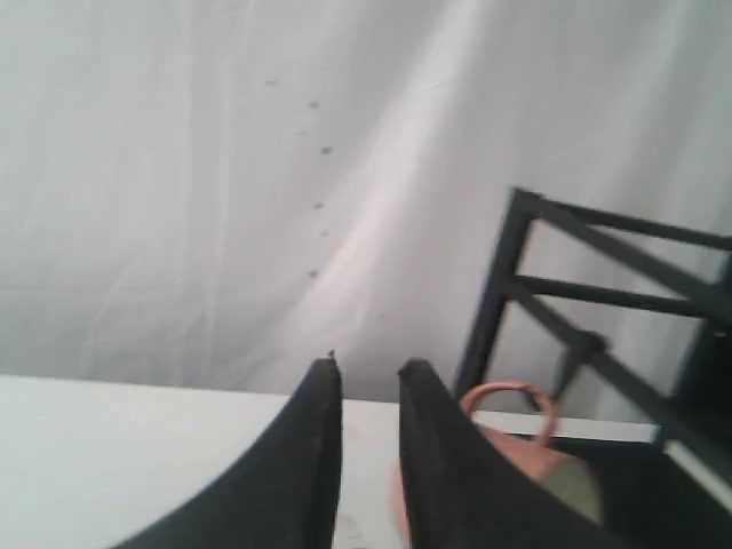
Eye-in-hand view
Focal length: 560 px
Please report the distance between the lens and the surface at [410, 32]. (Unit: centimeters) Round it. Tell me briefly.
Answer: The surface at [410, 32] sits 70 centimetres from the camera.
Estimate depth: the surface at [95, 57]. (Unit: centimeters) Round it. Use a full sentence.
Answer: The camera is separated from the surface at [95, 57] by 65 centimetres.
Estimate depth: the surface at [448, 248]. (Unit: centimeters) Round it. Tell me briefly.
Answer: The camera depth at the surface at [448, 248] is 84 centimetres.
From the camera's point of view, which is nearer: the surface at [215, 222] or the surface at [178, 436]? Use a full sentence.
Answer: Depth-wise, of the surface at [215, 222] and the surface at [178, 436], the nearer is the surface at [178, 436].
